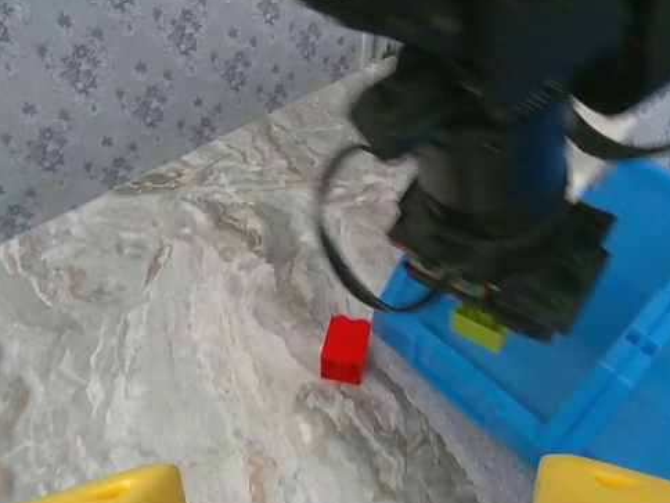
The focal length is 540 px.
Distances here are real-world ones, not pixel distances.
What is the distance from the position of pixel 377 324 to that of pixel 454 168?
0.238 metres

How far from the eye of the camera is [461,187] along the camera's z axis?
18.4 cm

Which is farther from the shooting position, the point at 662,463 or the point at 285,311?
the point at 285,311

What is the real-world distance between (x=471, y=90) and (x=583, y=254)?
0.130 meters

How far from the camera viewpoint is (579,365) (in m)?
0.421

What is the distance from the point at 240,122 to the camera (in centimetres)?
71.0

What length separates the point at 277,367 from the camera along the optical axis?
419mm

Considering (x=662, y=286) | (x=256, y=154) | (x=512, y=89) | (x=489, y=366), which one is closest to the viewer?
(x=512, y=89)

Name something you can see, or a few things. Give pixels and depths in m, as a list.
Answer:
- bin wall [461, 370]: 0.356 m
- red lego [348, 348]: 0.396 m

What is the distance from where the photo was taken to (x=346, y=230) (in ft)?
1.711

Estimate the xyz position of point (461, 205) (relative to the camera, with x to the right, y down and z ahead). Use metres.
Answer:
(0.045, -0.016, 0.193)

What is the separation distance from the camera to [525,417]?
0.334 metres

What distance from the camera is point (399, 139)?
15.7cm

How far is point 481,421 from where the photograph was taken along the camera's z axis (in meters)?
0.361

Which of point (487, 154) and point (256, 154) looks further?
point (256, 154)

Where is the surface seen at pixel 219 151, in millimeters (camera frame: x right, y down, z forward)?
(-125, -108, 601)

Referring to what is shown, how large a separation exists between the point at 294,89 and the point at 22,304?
440mm

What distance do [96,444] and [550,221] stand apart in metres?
0.336
